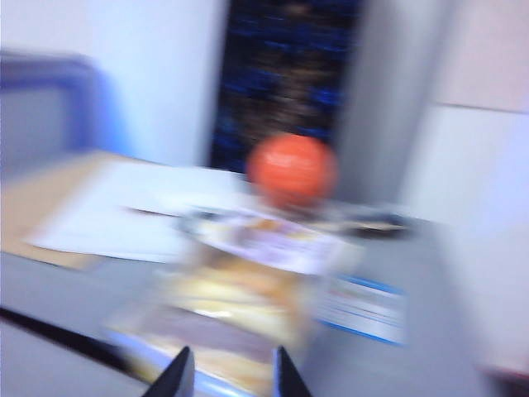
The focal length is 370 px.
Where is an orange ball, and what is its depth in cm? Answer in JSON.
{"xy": [291, 167], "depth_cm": 34.5}
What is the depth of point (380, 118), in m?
0.702
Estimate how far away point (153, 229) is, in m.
0.298
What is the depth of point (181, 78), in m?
0.737
